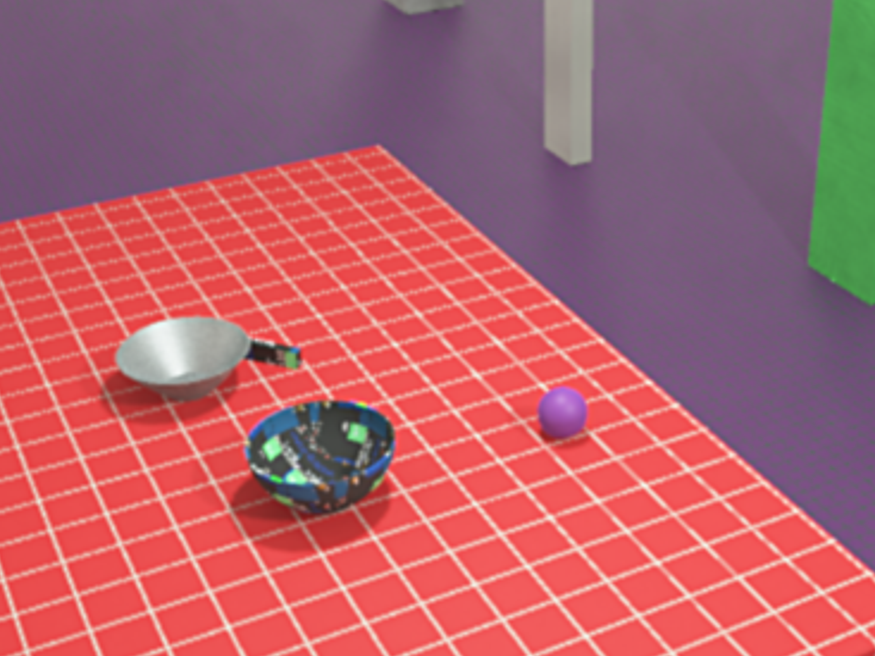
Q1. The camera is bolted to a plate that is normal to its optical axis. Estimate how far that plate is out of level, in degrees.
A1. Roughly 60 deg.

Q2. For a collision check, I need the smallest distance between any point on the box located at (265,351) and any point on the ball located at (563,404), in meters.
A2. Roughly 0.223 m.

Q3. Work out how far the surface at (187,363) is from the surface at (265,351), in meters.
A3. Roughly 0.066 m.

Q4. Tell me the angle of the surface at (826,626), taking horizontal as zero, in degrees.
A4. Roughly 0 deg.

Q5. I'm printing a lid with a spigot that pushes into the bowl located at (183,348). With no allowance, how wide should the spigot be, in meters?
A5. Roughly 0.104 m.

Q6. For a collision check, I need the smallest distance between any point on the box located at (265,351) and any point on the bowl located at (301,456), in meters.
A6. Roughly 0.130 m.

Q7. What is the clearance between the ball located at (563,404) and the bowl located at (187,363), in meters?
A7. Roughly 0.243 m.

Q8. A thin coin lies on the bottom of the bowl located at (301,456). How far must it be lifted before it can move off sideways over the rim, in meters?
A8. Roughly 0.047 m.

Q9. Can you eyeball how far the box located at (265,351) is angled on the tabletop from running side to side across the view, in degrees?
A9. Roughly 24 deg.

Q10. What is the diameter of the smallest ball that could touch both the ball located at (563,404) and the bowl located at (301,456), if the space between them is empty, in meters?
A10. Roughly 0.120 m.

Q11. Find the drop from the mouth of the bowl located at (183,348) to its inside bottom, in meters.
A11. Roughly 0.035 m.

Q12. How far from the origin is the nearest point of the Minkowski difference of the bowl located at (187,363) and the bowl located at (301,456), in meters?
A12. Roughly 0.091 m.

